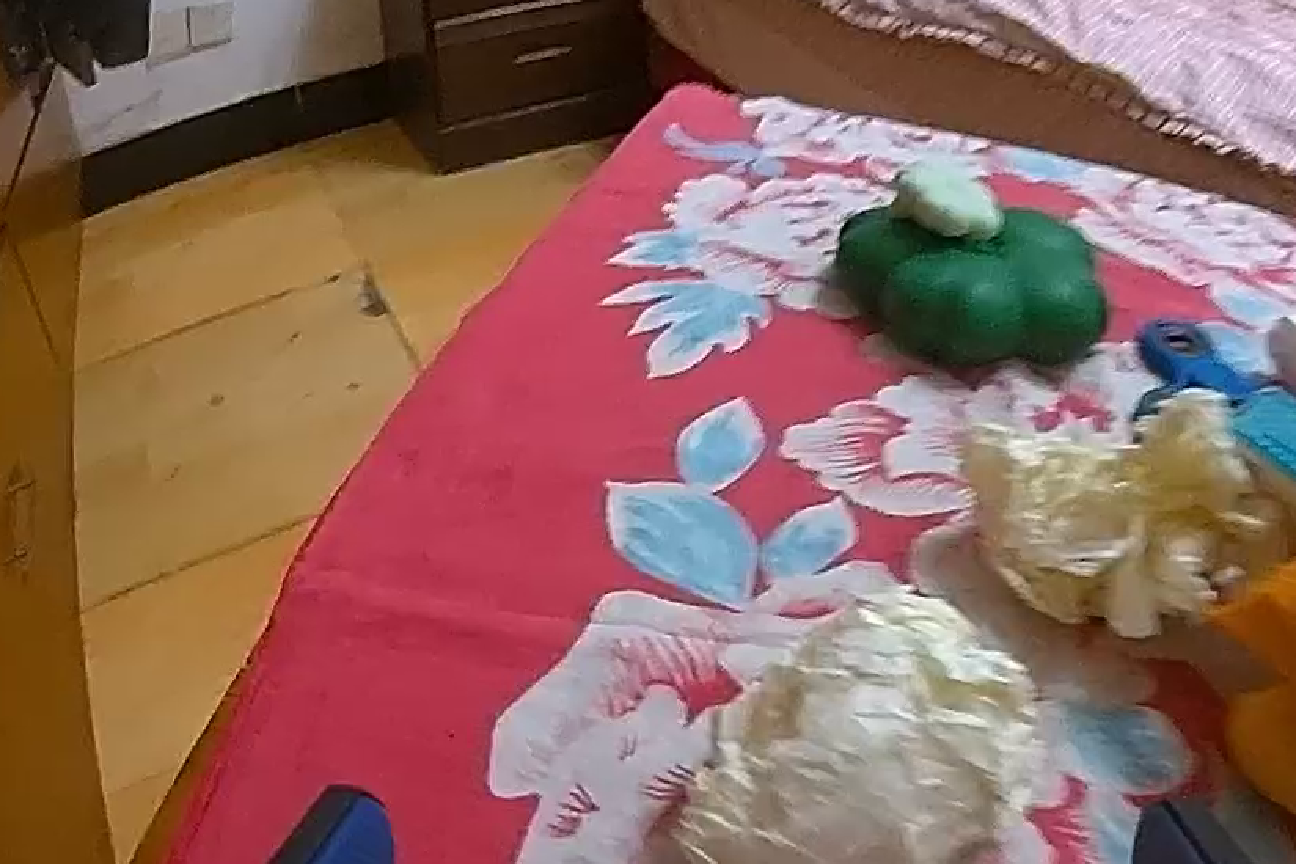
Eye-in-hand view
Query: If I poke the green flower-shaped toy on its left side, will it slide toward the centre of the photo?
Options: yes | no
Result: no
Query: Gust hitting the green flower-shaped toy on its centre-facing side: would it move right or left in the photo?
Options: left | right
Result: right
